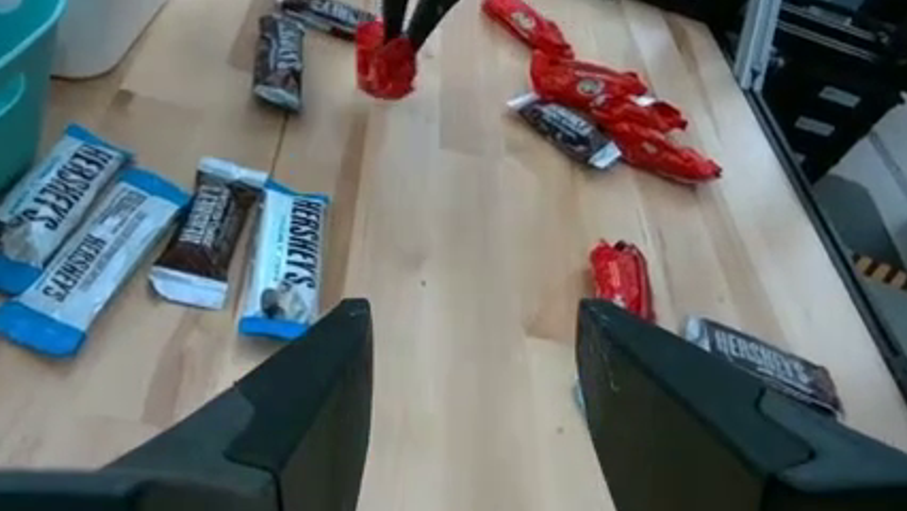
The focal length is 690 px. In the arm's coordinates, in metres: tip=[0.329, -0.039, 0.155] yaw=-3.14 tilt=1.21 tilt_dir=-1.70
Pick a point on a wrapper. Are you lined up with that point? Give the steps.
Wrapper: pixel (384, 64)
Where the gripper would land, going straight down: below the picture
Offset right in the picture: about 0.006 m
Offset up in the picture: about 0.256 m
Picture right, in the arm's axes = (cos(yaw), sin(yaw)) = (cos(-3.14), sin(-3.14)) = (-1.000, -0.002)
Picture up, in the arm's axes = (-sin(yaw), cos(yaw)) = (0.002, -1.000)
Move = offset right * picture right + offset up * picture up = 0.006 * (-1.000, -0.002) + 0.256 * (0.002, -1.000) = (-0.005, -0.256) m
Goal = tip + move = (0.329, -0.039) + (-0.005, -0.256) = (0.324, -0.295) m
Length of the move = sqrt((-0.005)^2 + (-0.256)^2) = 0.256 m
Lined up (within 0.02 m)? 0.256 >= 0.02, so no
